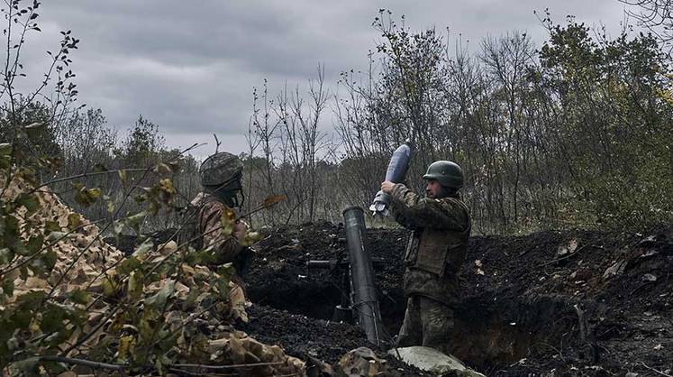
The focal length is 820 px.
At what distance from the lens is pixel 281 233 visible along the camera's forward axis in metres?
12.2

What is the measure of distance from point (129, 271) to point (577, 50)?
11779 mm

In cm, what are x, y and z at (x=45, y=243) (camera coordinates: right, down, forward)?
(-94, 18, 264)

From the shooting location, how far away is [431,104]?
51.1 ft

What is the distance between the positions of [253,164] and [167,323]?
15748 mm

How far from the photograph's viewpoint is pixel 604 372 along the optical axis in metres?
5.55

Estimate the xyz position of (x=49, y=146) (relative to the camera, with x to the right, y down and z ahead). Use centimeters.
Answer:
(-422, -62, 1208)

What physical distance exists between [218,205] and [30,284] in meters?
2.07

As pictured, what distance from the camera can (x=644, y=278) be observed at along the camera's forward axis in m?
7.89

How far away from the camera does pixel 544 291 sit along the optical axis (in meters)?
8.93

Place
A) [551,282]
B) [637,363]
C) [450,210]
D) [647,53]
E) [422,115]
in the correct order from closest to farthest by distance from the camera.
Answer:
[637,363] < [450,210] < [551,282] < [647,53] < [422,115]

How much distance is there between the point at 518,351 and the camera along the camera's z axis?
8.92 metres

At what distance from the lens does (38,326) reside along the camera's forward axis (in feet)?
8.68

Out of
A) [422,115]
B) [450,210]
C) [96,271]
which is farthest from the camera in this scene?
[422,115]

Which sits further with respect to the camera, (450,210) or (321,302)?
(321,302)

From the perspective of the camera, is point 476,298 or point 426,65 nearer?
point 476,298

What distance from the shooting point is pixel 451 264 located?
273 inches

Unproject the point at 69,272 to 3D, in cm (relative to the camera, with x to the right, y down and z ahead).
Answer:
(-129, 41, 399)

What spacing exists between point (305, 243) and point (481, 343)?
3.30 meters

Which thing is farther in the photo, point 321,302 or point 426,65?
point 426,65

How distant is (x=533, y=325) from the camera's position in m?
8.69

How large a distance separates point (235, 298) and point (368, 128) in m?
12.4

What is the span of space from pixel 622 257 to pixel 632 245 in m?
0.17
